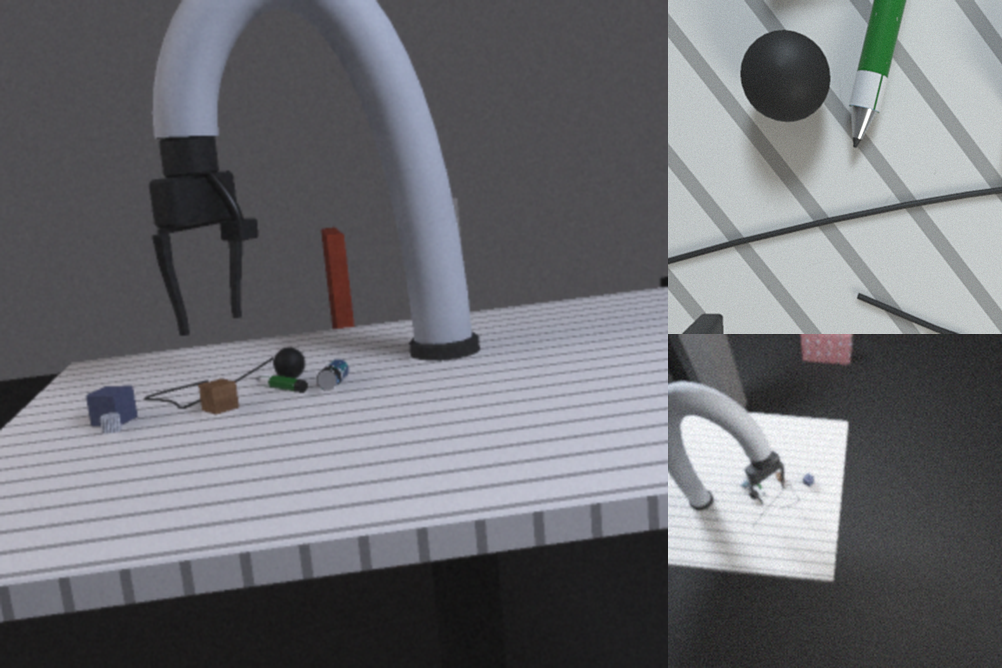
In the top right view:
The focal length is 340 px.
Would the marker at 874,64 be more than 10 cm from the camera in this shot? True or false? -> True
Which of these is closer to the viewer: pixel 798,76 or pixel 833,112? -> Pixel 798,76
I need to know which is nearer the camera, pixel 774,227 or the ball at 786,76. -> The ball at 786,76
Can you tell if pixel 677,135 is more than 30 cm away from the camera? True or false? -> False
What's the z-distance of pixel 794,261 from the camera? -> About 18 cm
